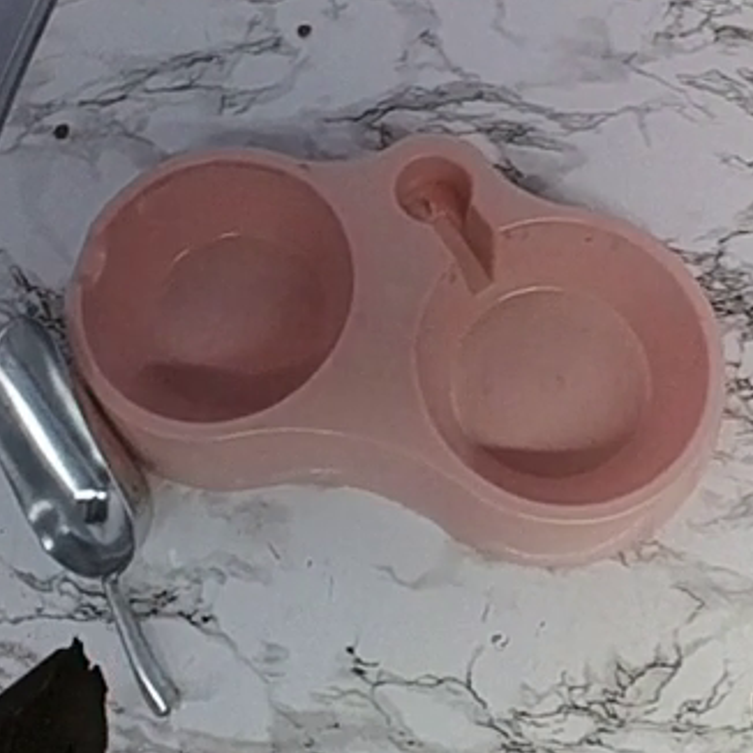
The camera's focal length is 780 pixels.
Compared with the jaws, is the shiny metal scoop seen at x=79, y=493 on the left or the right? left
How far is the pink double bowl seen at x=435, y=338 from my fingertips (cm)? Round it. 24
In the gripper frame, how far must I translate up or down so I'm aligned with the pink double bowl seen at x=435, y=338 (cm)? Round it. down: 7
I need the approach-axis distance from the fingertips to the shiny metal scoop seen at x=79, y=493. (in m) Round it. 0.17
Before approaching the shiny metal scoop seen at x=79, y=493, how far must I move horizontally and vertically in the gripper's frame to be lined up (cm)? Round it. left: 14 / down: 11
